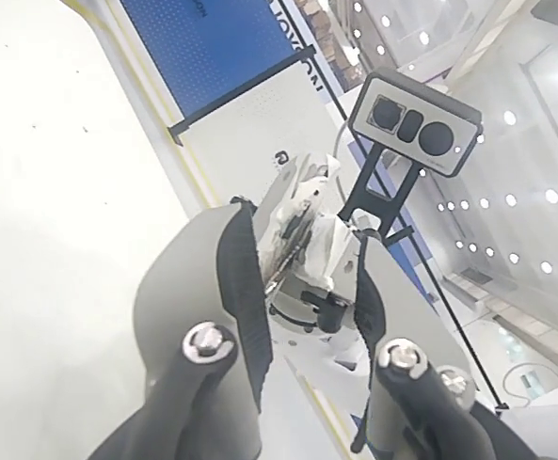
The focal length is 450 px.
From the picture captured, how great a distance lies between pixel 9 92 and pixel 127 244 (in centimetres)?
18.5

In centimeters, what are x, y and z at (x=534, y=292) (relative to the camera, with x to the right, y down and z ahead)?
(409.6, 98.9, 681.2)

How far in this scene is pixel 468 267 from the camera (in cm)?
748.6

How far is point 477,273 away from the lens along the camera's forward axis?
7.465m

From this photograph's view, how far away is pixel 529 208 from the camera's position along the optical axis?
6.143m

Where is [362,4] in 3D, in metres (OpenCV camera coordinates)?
(1.294, -3.493, 6.997)

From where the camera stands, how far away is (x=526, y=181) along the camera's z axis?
595.8cm

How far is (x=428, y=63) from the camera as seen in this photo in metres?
6.373

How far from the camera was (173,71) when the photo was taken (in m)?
3.473

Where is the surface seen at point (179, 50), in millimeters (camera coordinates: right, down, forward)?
(-730, -1320, 3446)

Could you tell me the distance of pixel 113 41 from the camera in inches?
133.02

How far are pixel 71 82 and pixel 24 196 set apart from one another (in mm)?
267

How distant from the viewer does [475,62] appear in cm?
587.9

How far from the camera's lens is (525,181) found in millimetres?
5959
